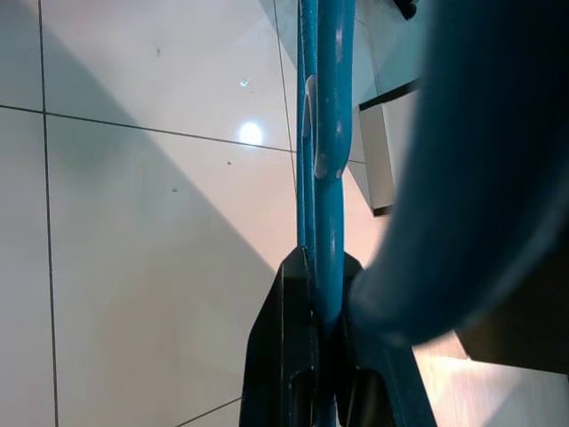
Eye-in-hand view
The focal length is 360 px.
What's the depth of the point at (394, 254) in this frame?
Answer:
7.4 cm
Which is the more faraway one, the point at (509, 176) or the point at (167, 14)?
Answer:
The point at (167, 14)
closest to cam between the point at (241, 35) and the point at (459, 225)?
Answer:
The point at (459, 225)
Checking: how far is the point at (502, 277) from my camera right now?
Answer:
7.1 cm
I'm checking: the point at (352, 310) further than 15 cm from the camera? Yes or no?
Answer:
No
